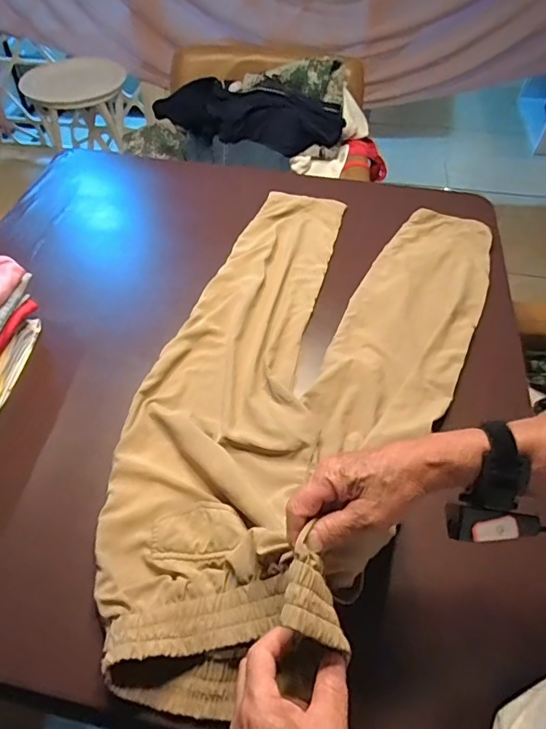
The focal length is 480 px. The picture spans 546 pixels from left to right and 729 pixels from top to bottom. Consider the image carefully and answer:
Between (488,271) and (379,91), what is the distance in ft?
5.49

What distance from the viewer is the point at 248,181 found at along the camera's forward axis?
3.391ft

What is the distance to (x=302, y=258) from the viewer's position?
2.930ft

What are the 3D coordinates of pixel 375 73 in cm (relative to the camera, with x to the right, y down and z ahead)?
(45.3, -129.0, 208.5)

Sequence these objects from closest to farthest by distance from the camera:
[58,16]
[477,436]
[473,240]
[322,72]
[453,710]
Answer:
[477,436], [453,710], [473,240], [322,72], [58,16]

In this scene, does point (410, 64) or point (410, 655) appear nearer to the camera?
point (410, 655)

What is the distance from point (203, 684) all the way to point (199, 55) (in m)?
1.63

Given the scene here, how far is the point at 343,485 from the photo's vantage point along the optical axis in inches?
16.32

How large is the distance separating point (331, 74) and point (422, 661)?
53.04 inches

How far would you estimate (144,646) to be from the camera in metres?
0.48

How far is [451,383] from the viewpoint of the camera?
0.72 metres

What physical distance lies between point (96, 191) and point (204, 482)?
28.49 inches

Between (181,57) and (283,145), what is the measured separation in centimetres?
50.6

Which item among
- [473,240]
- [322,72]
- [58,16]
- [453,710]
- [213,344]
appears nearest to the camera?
[453,710]

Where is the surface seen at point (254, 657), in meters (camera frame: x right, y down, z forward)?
(-0.015, 0.238, 0.405)

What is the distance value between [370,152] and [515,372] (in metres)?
0.89

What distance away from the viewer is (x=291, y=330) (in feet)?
2.52

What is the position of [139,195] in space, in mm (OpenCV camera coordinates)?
(-290, -367, 1016)

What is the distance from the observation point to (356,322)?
2.566 ft

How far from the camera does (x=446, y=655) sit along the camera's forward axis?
21.61 inches

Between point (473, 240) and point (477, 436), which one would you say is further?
point (473, 240)

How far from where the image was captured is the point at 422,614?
0.56 metres
